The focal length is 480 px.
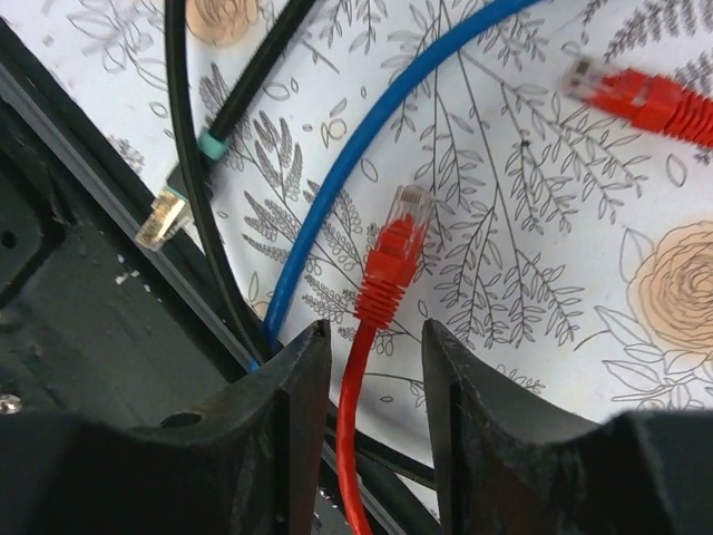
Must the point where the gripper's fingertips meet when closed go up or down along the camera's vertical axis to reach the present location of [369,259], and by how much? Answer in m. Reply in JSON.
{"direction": "up", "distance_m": 0.022}

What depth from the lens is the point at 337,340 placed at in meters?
0.163

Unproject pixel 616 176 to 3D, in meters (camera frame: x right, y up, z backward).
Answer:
(0.076, 0.027, -0.138)

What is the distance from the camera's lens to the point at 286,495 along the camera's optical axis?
79 millimetres

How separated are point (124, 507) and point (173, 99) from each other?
13.0 cm

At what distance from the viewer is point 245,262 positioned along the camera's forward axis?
16.6 cm

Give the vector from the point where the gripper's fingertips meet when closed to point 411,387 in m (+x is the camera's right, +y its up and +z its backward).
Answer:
(0.013, -0.020, -0.010)

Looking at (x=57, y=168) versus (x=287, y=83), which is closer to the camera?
(x=287, y=83)

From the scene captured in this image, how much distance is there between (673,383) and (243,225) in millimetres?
145

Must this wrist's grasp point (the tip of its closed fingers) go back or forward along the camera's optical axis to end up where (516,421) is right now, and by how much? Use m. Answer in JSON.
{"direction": "back", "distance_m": 0.075}

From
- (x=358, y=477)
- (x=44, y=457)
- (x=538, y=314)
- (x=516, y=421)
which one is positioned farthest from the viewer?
(x=358, y=477)

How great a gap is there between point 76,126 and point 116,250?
4.7 centimetres

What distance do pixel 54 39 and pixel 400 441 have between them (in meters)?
0.184

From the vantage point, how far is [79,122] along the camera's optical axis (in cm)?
17.6

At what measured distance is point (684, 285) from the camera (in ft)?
0.450

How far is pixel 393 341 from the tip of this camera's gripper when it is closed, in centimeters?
1.2

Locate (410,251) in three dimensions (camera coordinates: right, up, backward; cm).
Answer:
(1.6, 0.5, -14.3)

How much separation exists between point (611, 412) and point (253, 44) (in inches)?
6.42

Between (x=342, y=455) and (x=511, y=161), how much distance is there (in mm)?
104

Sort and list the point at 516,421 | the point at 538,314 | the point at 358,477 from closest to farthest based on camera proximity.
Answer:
the point at 516,421 → the point at 538,314 → the point at 358,477

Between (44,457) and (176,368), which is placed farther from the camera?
(176,368)

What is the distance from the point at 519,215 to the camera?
145 millimetres

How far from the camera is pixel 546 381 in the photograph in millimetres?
149

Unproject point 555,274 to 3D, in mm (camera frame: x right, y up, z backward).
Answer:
(61, -2, -145)

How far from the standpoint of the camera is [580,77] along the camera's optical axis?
136mm

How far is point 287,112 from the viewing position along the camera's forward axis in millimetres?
157

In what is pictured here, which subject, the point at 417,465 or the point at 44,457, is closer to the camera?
the point at 44,457
